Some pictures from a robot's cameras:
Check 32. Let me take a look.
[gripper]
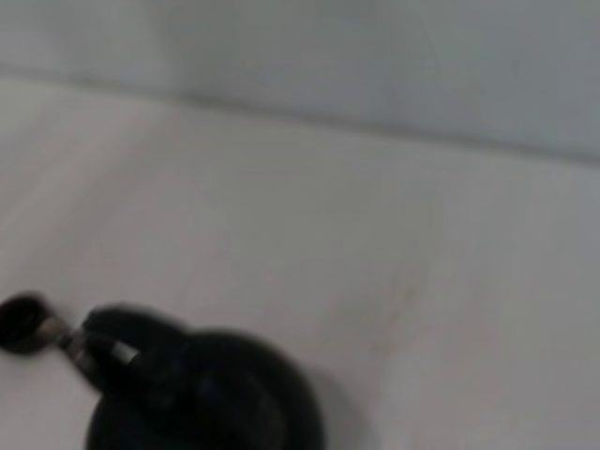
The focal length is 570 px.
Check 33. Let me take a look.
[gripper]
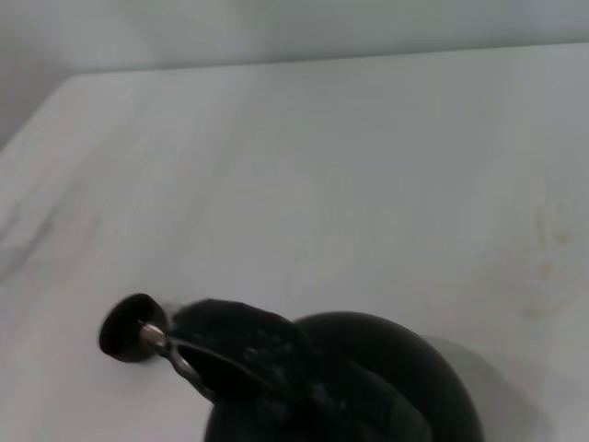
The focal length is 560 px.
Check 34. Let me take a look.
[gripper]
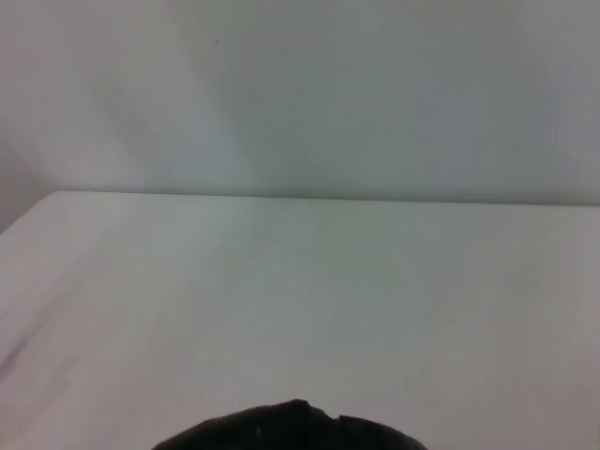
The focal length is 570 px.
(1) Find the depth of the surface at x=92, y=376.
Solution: 47.6 centimetres.
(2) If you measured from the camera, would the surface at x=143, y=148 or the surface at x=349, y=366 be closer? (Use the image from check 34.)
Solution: The surface at x=349, y=366.
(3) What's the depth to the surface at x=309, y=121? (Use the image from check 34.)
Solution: 48.3 centimetres.
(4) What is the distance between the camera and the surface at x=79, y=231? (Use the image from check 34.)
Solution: 70.0 centimetres.
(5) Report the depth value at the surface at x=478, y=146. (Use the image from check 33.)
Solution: 41.6 centimetres.
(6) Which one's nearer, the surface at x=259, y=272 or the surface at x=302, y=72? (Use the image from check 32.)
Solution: The surface at x=259, y=272.
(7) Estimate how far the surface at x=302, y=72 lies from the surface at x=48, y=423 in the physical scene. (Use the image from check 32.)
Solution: 39.1 centimetres.
